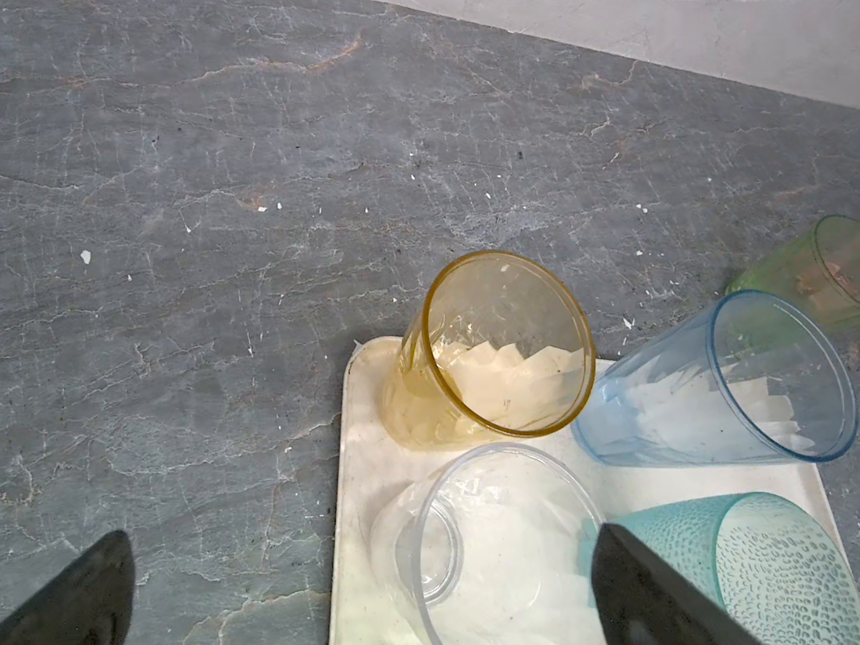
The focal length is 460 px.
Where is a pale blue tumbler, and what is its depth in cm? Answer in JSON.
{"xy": [685, 399], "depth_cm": 24.6}
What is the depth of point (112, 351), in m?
0.311
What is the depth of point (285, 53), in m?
0.449
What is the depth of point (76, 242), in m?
0.335
